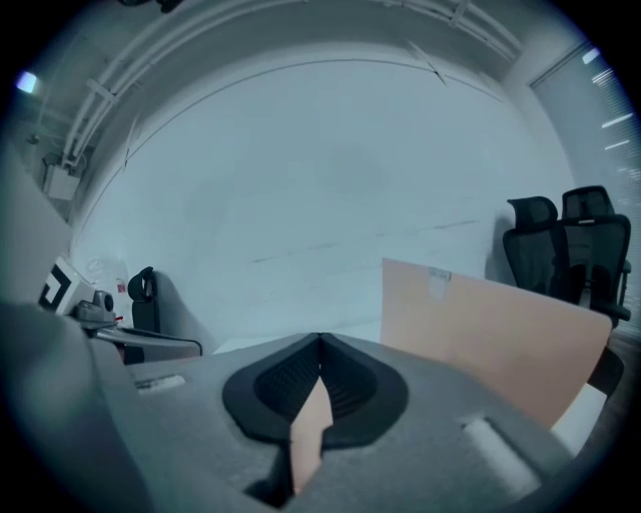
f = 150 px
- Camera distance of pixel x=197, y=354? [cm] Roughly is fine. Write numbers in words.
- Fifty-six centimetres
- How far from the camera would you say pixel x=352, y=327 is? [cm] Roughly is fine. Write numbers in words.
- Fifty-two centimetres
- Length of the straight line joining pixel x=331, y=213 and pixel x=384, y=128? [cm] Roughly is fine. Write numbers in words.
- Forty-six centimetres
- Distance between pixel x=352, y=327 and pixel x=197, y=354 please
[cm] Roughly is fine. Write numbers in words.
- Seventy-nine centimetres
- i need the depth for pixel x=331, y=213
[cm] Roughly is fine. Write numbers in words.
- Fifty-three centimetres
- How far is pixel x=235, y=235 from pixel x=425, y=206? [cm] Roughly is fine. Write numbers in words.
- Seventy-five centimetres
- distance camera pixel x=425, y=206
[cm] Roughly is fine. Write numbers in words.
- Fifty-one centimetres
- How far is pixel x=384, y=122 from where the picture was taken? [cm] Roughly is fine. Write numbers in words.
- Fifty-one centimetres
